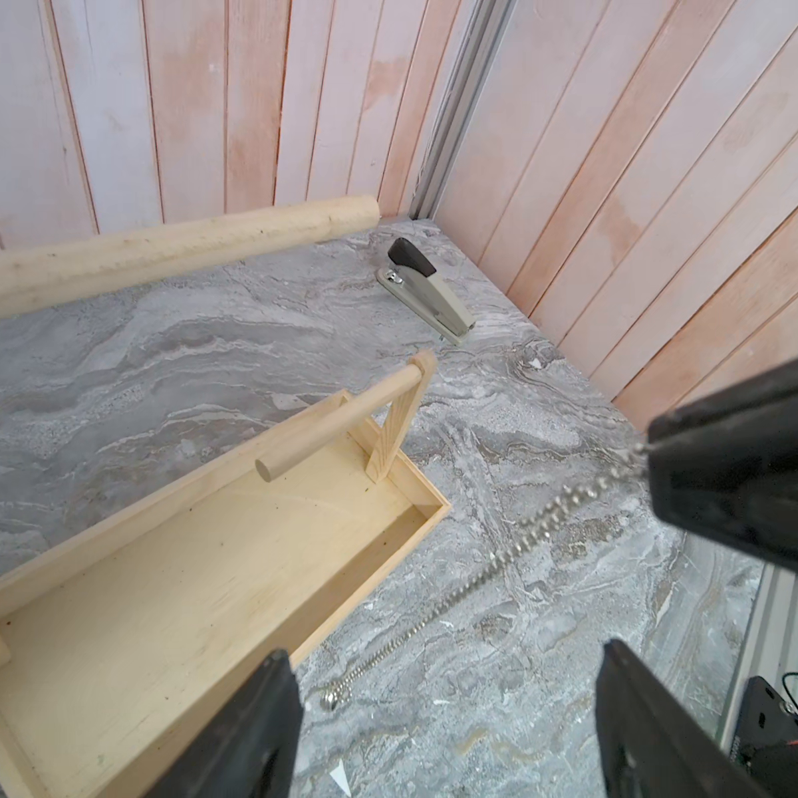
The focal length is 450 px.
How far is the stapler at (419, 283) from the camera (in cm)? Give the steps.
Real size ≈ 13.8 cm
Edge pixels: (388, 257), (471, 327)
Size in pixels = √((471 − 388)² + (327 − 257)²) = 109 px
Distance = focal length × real size / size in pixels = 450 × 13.8 / 109 = 57.0 cm
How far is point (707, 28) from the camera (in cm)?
48.6
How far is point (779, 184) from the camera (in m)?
0.494
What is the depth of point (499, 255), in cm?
73.4
